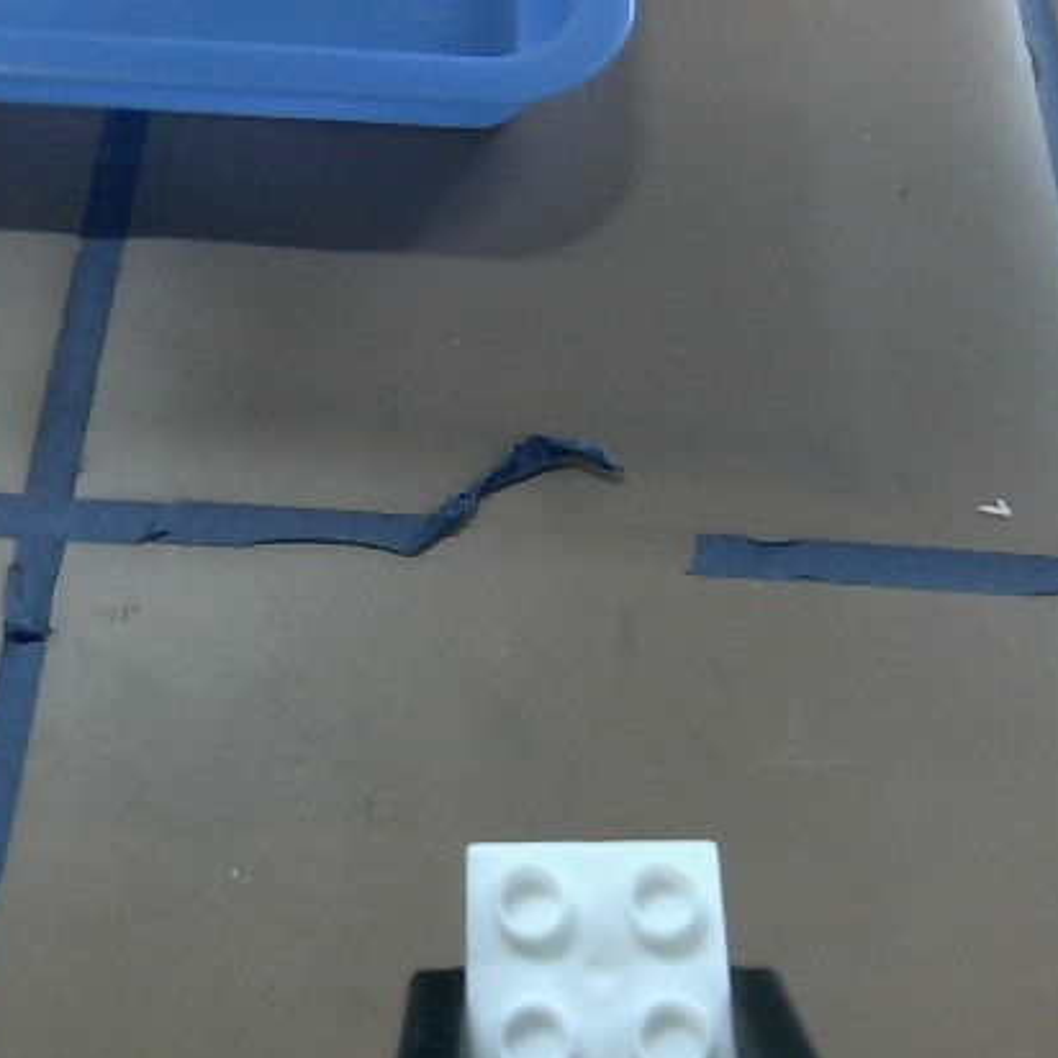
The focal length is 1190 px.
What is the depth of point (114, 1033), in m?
0.21
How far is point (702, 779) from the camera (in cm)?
23.3
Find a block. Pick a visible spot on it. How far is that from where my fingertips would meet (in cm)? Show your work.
Where the fingertips would meet: pixel (593, 1046), depth ≈ 16.0 cm
Block: pixel (594, 938), depth ≈ 14.4 cm
Ahead = object depth − fingertip depth = 14.4 − 16.0 = -1.6 cm
Right of the fingertips ≈ -0.1 cm
Down from the fingertips ≈ -1.9 cm
Distance = √(ahead² + right² + down²) = √((-1.6)² + (-0.1)² + (-1.9)²) = 2.5 cm
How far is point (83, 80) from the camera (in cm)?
25.5
